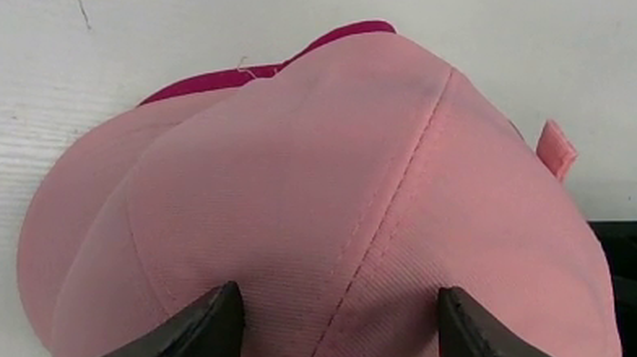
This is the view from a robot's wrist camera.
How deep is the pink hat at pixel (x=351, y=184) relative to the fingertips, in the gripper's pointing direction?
approximately 0.019 meters
